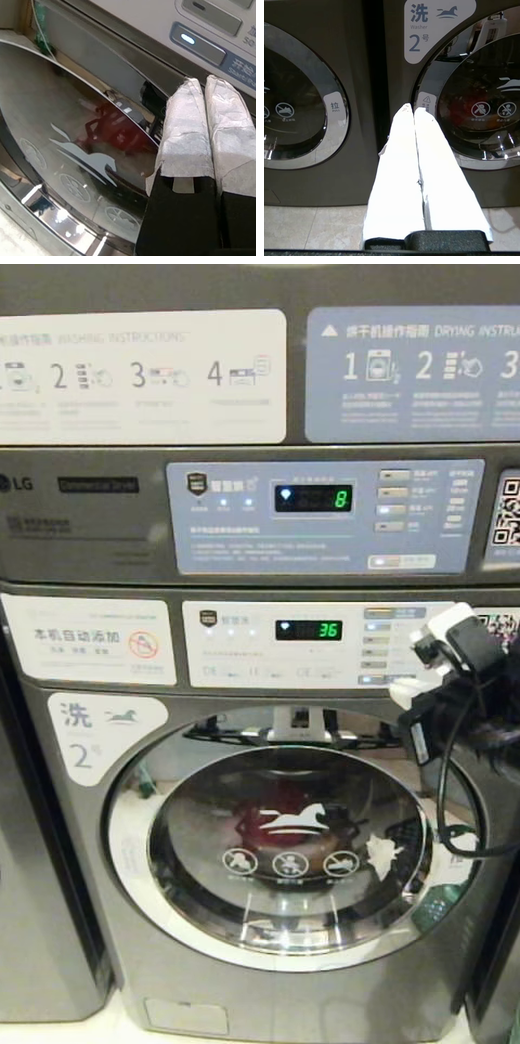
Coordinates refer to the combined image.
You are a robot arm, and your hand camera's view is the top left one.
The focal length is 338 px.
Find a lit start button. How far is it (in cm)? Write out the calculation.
Pixel: (201, 43)
Edges: (172, 31), (223, 60)
Apparent size = √((223 − 172)² + (60 − 31)²) = 59 px
True size ≈ 3.1 cm
Distance = focal length × true size / apparent size = 338 × 3.1 / 59 = 17.8 cm
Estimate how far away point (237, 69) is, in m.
0.173
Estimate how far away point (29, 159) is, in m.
0.571
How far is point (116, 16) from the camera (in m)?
0.192
